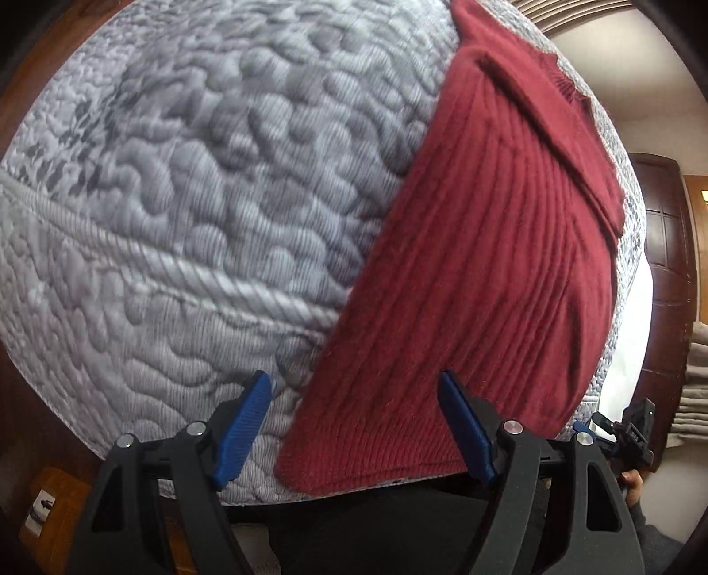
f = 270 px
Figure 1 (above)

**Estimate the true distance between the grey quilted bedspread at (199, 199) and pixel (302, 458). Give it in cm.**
Around 14.4 centimeters.

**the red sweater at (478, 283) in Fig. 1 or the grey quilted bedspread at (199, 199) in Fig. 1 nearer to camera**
The grey quilted bedspread.

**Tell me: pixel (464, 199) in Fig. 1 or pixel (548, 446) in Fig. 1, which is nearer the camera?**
Pixel (548, 446) in Fig. 1.

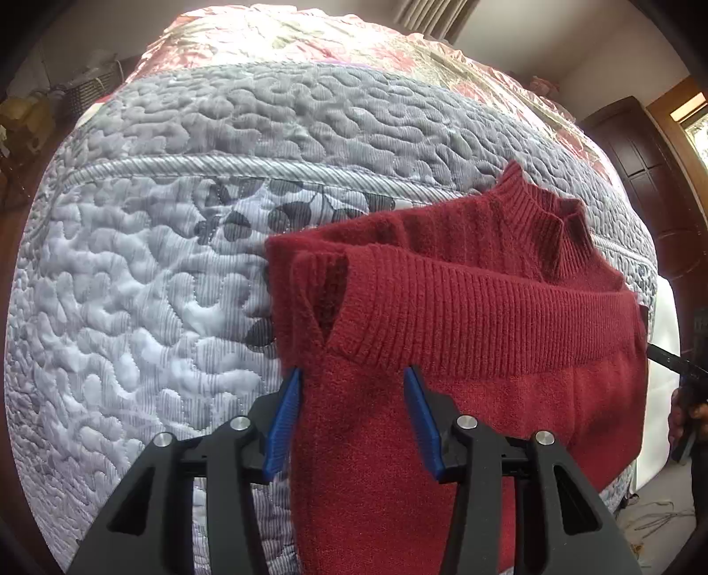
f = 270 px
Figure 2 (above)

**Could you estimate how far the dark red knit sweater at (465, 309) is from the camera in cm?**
Around 14.8 centimeters.

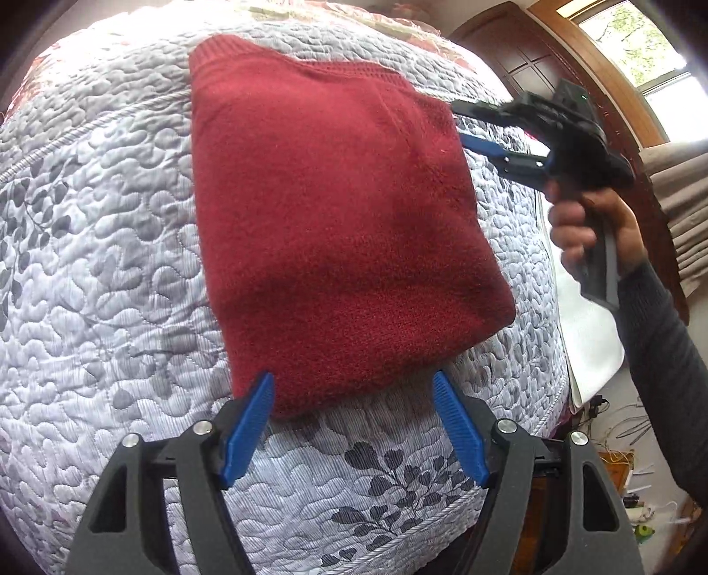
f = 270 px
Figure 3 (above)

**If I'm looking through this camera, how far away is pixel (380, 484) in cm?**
Around 19.2 centimeters.

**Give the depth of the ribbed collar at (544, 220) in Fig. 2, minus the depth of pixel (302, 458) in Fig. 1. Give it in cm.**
6.3 centimeters.

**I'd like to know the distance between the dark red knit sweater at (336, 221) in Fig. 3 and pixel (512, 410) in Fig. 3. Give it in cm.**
Around 29.8 centimeters.

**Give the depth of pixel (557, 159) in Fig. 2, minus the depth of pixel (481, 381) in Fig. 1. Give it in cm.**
4.9 centimeters.

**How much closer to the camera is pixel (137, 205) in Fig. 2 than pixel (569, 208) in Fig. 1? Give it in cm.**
9.5 centimeters.

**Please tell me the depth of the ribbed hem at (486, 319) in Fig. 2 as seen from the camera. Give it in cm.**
Around 15.1 centimeters.

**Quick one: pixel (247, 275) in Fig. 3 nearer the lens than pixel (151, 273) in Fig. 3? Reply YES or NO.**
YES.

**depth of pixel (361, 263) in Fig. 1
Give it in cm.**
Around 13.2 centimeters.

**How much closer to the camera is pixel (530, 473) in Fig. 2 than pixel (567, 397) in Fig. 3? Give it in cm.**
34.4 centimeters.

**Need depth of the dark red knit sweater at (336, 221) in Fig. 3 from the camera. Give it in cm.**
Around 14.6 centimeters.

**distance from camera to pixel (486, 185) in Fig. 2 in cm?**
Around 20.2 centimeters.

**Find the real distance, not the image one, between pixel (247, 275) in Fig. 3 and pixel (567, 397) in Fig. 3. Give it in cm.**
Around 59.3 centimeters.

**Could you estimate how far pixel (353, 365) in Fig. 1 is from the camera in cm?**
Around 13.7 centimeters.

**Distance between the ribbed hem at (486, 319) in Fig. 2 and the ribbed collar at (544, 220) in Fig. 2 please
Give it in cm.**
Around 13.9 centimeters.

